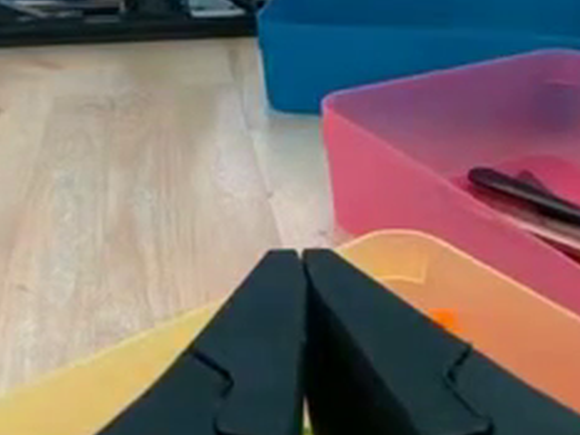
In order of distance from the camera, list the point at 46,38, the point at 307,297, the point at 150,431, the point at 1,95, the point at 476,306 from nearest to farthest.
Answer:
the point at 150,431 → the point at 307,297 → the point at 476,306 → the point at 1,95 → the point at 46,38

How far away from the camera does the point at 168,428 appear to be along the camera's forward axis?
2.42 inches

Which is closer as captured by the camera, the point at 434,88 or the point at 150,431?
the point at 150,431

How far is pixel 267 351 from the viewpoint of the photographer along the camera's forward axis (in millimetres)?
75

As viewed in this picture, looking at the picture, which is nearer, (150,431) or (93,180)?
(150,431)

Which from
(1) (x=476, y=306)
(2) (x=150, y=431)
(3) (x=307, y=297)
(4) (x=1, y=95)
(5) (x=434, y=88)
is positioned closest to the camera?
(2) (x=150, y=431)

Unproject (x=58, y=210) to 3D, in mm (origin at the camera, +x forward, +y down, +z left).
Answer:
(456, -4, 134)

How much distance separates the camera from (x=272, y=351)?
0.247 ft

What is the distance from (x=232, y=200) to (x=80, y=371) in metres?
0.244

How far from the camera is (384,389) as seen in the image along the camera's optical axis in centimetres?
7.1

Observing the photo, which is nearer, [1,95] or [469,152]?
[469,152]

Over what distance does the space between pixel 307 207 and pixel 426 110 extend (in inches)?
3.48

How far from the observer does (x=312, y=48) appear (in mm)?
547

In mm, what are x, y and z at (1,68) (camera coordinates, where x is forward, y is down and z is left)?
(657, -126, 246)

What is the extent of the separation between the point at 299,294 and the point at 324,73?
0.479 m

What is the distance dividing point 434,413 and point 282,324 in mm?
21

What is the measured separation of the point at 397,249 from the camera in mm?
301

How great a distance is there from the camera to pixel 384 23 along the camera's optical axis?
2.295 feet

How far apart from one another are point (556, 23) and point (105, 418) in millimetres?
559

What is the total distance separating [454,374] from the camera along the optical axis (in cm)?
7.2

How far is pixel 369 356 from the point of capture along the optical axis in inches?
2.98

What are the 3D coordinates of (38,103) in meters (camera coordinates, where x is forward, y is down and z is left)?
(0.593, -0.087, 0.192)
